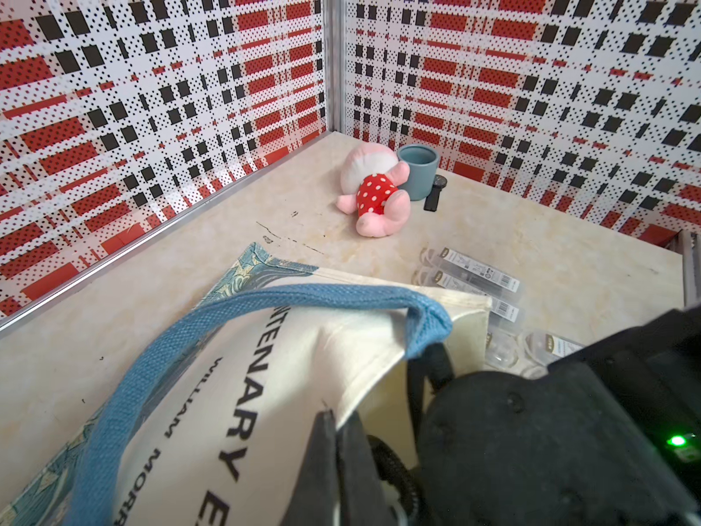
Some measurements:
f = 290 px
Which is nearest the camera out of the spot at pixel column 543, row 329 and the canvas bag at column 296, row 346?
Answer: the canvas bag at column 296, row 346
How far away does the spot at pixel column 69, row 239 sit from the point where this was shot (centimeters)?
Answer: approx. 44 centimeters
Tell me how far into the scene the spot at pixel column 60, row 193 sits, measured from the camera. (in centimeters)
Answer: approx. 40 centimeters
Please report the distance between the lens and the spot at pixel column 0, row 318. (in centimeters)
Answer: approx. 40 centimeters
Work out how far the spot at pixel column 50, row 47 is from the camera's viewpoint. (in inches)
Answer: approx. 13 inches
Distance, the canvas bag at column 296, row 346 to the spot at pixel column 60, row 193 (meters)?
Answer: approx. 0.50 meters
